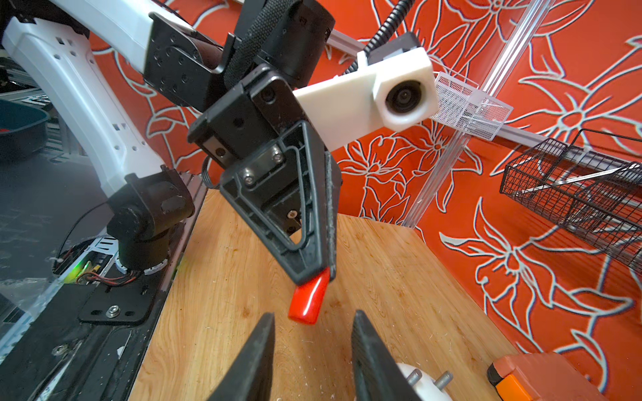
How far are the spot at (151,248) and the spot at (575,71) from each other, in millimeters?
927 mm

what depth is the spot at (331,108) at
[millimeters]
161 mm

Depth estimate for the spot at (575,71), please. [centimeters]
52.1 cm

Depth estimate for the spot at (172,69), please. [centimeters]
21.0 cm

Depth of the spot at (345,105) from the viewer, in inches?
6.4 in

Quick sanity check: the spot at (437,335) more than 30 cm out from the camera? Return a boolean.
true

